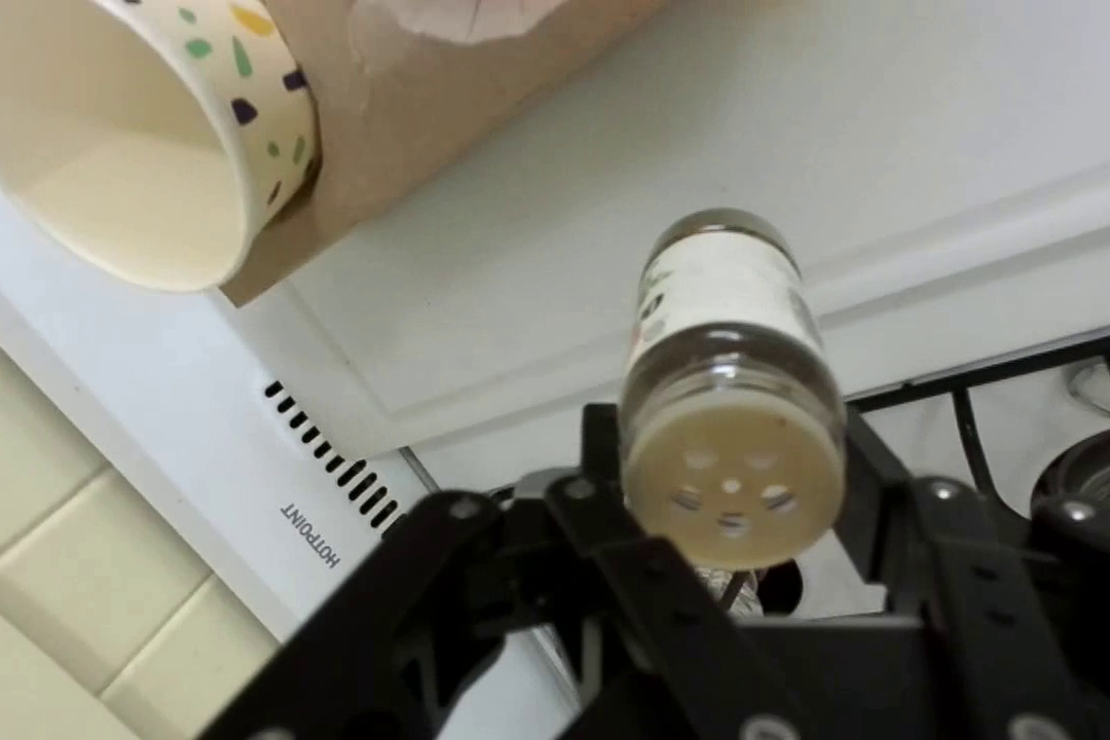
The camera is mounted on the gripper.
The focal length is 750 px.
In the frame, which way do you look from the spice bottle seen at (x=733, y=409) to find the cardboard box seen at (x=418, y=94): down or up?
Up.

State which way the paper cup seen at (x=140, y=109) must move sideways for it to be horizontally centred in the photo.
Right.

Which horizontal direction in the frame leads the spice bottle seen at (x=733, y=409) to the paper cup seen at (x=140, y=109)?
Left.

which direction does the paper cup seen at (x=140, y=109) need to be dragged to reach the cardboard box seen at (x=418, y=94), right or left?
Right.

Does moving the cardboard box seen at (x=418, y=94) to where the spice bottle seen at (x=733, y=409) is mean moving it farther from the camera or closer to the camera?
Closer.

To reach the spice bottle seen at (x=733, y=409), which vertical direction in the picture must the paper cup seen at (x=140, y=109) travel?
Down.

